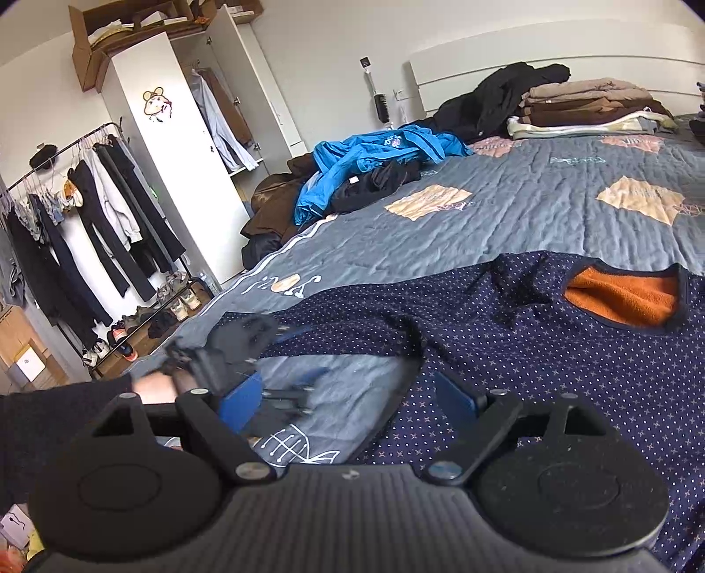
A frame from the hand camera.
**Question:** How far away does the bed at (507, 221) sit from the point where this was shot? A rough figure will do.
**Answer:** It's about 0.54 m away.

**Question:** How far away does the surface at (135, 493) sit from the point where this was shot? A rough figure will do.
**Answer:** It's about 0.04 m away.

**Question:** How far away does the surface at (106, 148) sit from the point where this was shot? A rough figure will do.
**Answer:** It's about 1.38 m away.

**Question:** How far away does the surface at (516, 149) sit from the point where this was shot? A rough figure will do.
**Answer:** It's about 0.90 m away.

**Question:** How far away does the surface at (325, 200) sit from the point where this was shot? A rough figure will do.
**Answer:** It's about 1.03 m away.

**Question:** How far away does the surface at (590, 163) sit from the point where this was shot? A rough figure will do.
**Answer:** It's about 0.63 m away.

